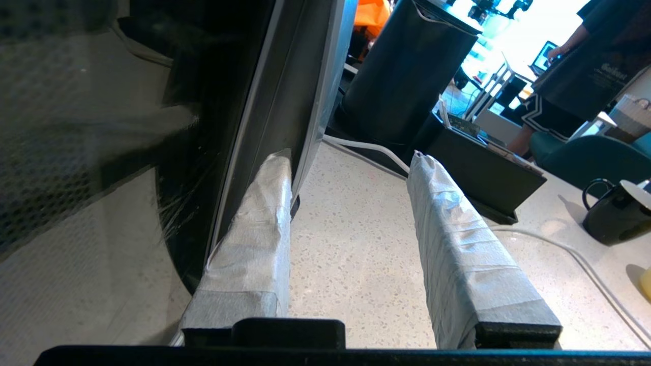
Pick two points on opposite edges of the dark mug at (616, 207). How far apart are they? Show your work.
Physical span: about 10.2 cm
Edges: (616, 184), (616, 243)
Span in pixels = 243 - 184 = 59 px
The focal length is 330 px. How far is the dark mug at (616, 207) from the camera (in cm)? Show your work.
Depth = focal length * physical span / span in pixels = 330 * 10.2 / 59 = 57.1 cm
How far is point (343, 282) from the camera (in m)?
0.32
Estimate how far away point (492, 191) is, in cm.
47.4
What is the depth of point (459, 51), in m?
0.42
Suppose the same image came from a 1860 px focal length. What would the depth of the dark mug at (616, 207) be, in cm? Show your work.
Depth = focal length * physical span / span in pixels = 1860 * 10.2 / 59 = 321.6 cm
